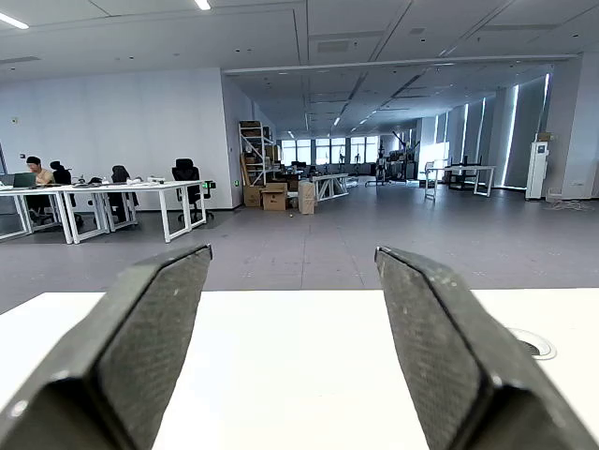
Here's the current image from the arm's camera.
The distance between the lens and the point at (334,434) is 22 centimeters.
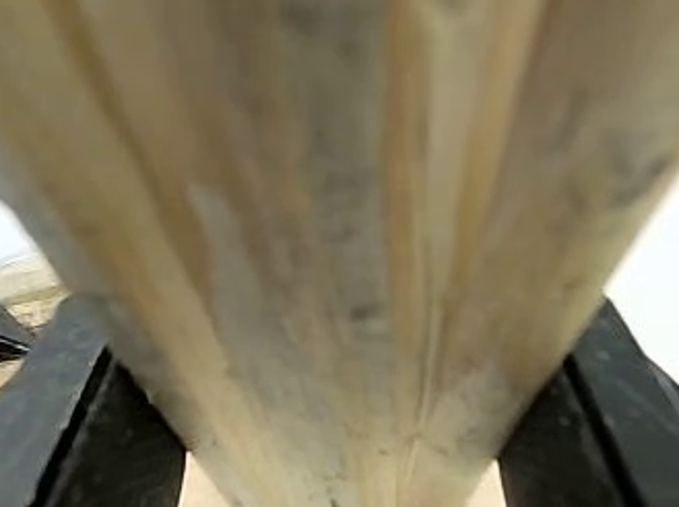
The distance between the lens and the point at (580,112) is 5 centimeters.
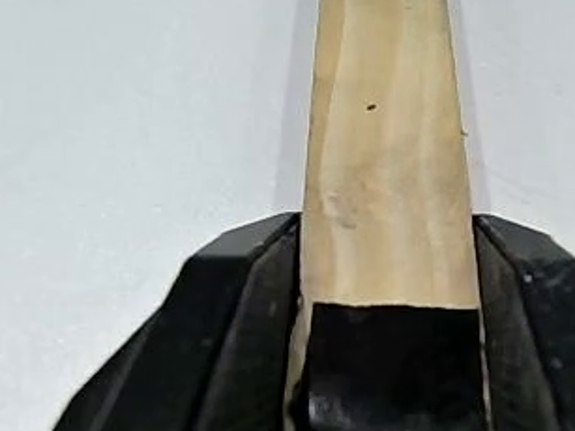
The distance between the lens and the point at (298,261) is 9 centimeters.
